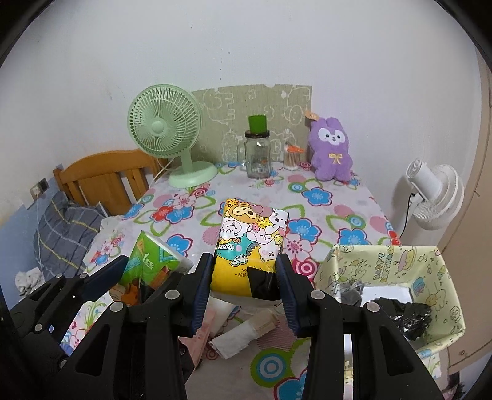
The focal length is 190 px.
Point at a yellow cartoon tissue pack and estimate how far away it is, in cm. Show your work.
Location: (249, 243)
Edges: (216, 244), (279, 253)
Apparent span = sqrt((279 - 216)**2 + (253 - 244)**2) = 64 px
True span ~ 3.9 cm
Distance = focal length * true span / apparent span = 190 * 3.9 / 64 = 11.6 cm
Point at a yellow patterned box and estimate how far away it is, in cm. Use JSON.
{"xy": [384, 265], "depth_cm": 20.2}
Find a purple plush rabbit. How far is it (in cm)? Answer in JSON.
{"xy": [331, 152], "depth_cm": 49.9}
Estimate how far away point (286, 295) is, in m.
0.086
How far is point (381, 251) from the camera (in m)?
0.193
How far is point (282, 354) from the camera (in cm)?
18.9
